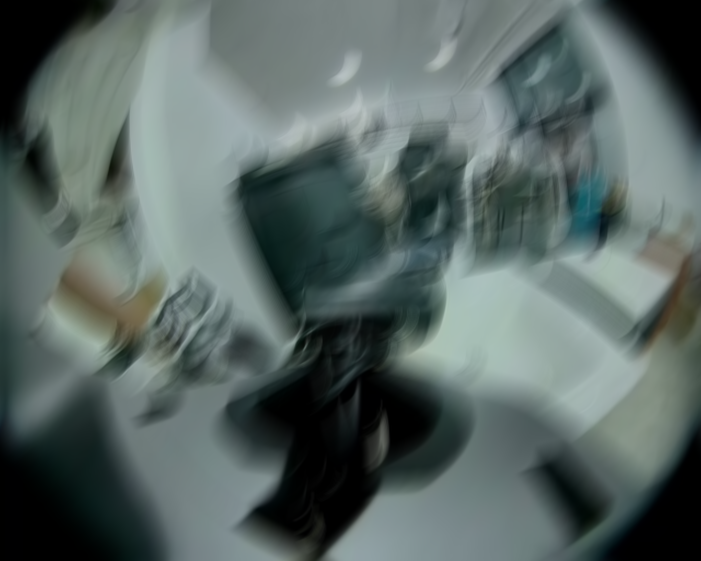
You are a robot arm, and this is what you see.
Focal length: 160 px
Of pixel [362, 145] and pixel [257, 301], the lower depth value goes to pixel [257, 301].
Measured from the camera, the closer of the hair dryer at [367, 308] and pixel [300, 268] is the hair dryer at [367, 308].
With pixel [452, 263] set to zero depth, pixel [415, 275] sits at -25.0 cm.
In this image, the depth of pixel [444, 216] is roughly 109.1 cm.
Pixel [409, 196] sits 109.6 cm from the camera.
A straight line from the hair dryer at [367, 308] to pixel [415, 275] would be 4.4 cm long.
